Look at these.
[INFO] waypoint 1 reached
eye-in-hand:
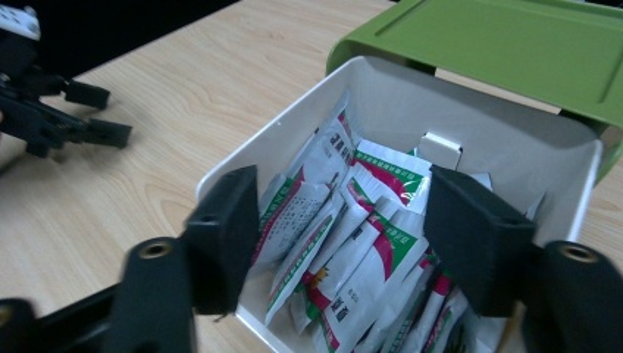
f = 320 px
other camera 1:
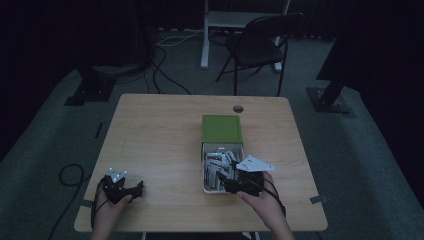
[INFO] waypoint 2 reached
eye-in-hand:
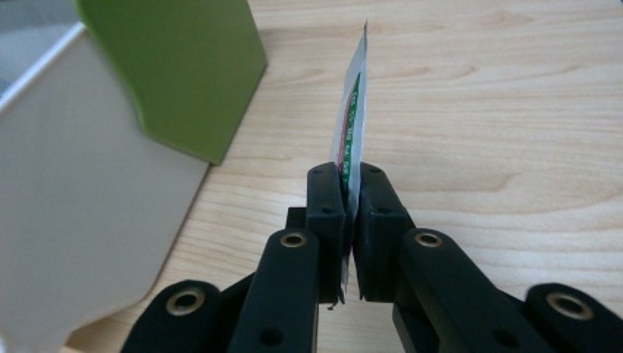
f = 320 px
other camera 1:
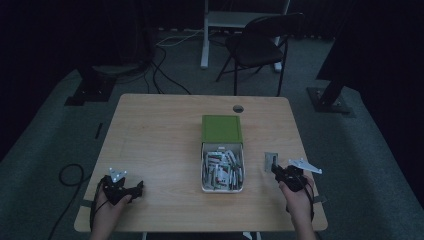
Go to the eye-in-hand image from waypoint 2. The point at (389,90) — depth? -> Approx. 23.8 cm
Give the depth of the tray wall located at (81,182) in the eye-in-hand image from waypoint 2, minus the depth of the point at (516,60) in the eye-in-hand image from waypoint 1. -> -3.0 cm
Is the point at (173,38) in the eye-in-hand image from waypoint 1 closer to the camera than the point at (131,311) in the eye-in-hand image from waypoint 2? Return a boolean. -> False
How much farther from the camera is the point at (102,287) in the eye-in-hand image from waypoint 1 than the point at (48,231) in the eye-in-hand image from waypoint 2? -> 10.8 cm
